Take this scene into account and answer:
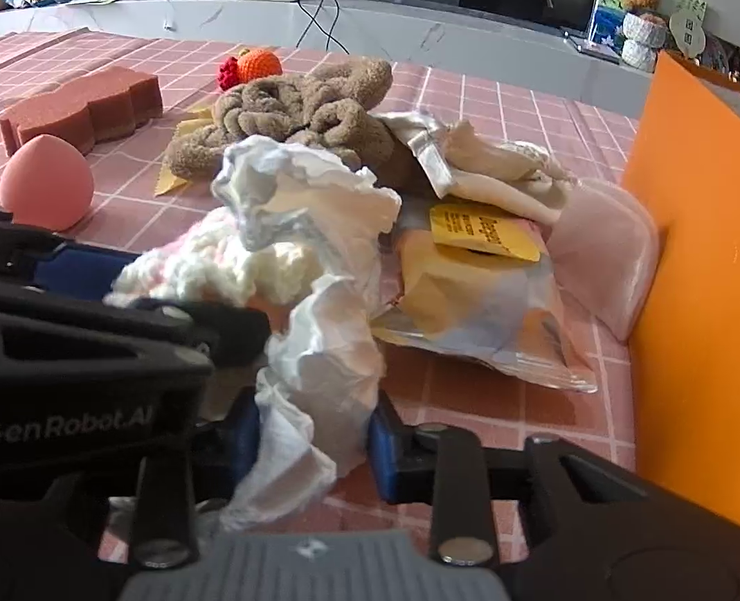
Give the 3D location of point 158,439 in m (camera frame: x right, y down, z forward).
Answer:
(-0.038, 0.026, 0.088)

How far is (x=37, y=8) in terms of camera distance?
59.43 inches

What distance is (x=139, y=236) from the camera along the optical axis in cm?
24.9

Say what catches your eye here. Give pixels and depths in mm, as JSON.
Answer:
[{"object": "orange panel wall", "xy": [738, 299], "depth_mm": 129}, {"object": "yellow label", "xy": [485, 232], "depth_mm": 222}]

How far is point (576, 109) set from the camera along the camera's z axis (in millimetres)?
498

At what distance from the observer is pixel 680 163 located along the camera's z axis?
194mm

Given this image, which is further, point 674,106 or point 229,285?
point 674,106

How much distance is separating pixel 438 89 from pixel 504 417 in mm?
388

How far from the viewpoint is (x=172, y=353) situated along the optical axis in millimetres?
93

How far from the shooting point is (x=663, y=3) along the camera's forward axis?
1279 millimetres

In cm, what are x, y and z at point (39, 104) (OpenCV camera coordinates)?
(-23.7, -14.2, 30.1)

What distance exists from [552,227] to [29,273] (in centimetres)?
22.3

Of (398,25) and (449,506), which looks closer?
(449,506)

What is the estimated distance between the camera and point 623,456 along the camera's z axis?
6.86 inches

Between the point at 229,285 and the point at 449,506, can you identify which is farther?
the point at 229,285

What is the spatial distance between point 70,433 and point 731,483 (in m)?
0.152

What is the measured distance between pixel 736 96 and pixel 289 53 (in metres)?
0.471

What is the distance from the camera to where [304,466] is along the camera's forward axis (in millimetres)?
105
